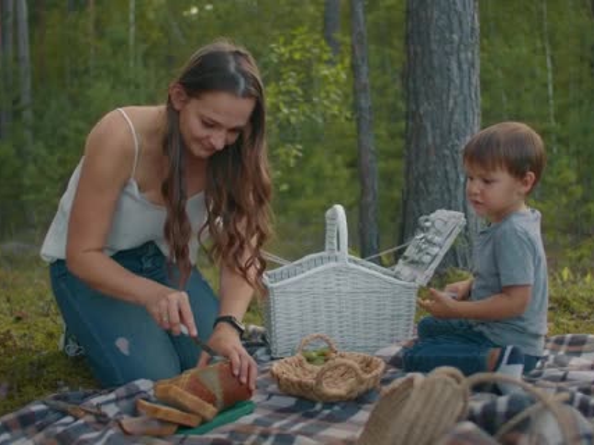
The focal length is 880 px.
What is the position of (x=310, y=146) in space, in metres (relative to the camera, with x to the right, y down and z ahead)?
(0.22, -1.22, 14.21)

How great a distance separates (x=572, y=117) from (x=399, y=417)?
11.0 m

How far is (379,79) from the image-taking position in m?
15.4

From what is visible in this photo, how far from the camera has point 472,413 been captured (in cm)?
289

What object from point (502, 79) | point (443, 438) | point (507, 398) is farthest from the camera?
point (502, 79)

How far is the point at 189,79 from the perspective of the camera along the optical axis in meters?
3.29

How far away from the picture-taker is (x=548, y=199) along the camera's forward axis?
10.4 metres

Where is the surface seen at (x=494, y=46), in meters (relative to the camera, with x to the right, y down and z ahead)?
(3.22, -2.87, 14.38)

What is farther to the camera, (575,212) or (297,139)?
(297,139)

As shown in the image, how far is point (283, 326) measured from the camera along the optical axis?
14.1 feet

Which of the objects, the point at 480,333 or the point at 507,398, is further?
the point at 480,333

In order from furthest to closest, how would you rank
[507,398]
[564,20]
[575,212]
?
[564,20] > [575,212] > [507,398]

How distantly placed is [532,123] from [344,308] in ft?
32.5

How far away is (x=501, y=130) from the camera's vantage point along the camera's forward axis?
3578mm

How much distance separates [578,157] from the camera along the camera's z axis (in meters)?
12.4

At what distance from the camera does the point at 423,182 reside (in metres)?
6.36

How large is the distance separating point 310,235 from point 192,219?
1150 cm

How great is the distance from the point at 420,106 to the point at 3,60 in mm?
11622

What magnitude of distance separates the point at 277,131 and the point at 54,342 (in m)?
8.99

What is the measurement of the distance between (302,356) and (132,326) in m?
0.73

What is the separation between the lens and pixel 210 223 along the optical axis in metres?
3.68

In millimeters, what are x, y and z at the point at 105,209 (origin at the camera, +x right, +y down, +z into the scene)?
(-747, -51, 3440)

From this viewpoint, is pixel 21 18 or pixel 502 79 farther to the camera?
pixel 21 18
